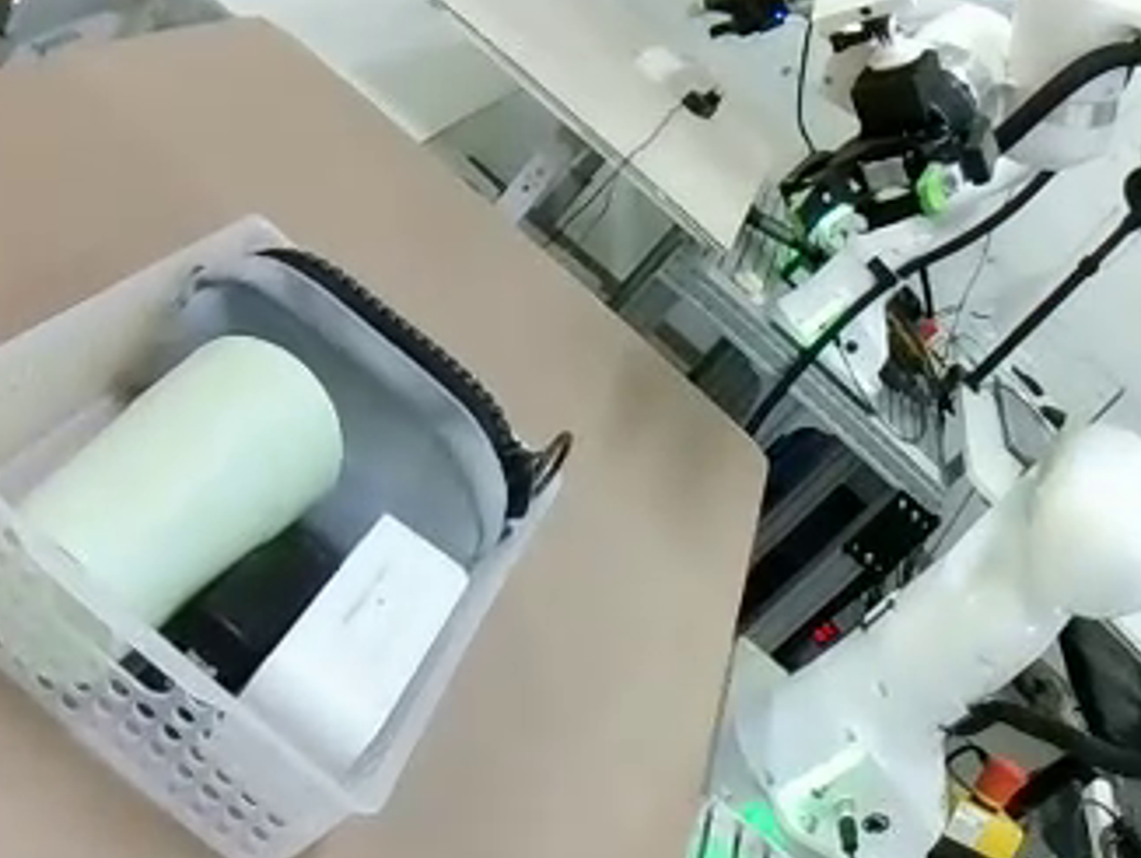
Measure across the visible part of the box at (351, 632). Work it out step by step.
True size: about 4.8 cm
Edges: (313, 603), (412, 680)
Apparent size = sqrt((412 - 313)^2 + (680 - 603)^2) = 125 px
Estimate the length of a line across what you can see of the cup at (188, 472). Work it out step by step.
True size: about 7.4 cm
Edges: (131, 407), (254, 546)
Apparent size = sqrt((254 - 131)^2 + (546 - 407)^2) = 186 px
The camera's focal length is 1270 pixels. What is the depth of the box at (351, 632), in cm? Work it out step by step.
Depth = focal length * true size / apparent size = 1270 * 4.8 / 125 = 48.8 cm
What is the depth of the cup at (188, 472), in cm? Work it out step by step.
Depth = focal length * true size / apparent size = 1270 * 7.4 / 186 = 50.5 cm
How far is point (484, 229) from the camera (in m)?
1.001
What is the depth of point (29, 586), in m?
0.407
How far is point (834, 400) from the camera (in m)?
1.907
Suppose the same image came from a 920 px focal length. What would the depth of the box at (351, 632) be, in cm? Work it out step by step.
Depth = focal length * true size / apparent size = 920 * 4.8 / 125 = 35.3 cm
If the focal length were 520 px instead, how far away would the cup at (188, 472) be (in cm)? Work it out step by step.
Depth = focal length * true size / apparent size = 520 * 7.4 / 186 = 20.7 cm
